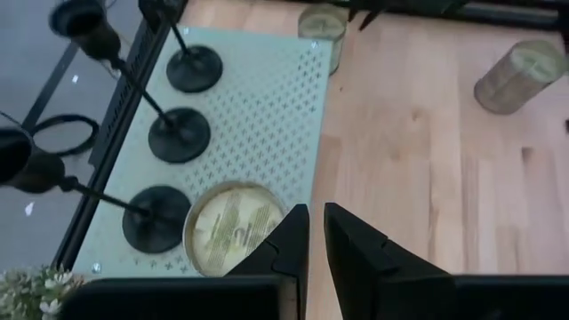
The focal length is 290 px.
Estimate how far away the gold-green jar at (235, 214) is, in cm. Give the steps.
True size ≈ 7.4 cm
Opposite edges: (190, 260), (263, 188)
Size in the image = sqrt((263 - 190)^2 + (260 - 188)^2) = 103 px
Distance from the camera = focal length * true size / size in the image = 290 * 7.4 / 103 = 20.8 cm
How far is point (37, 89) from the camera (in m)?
1.61
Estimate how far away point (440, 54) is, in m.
0.53
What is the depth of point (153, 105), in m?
0.26
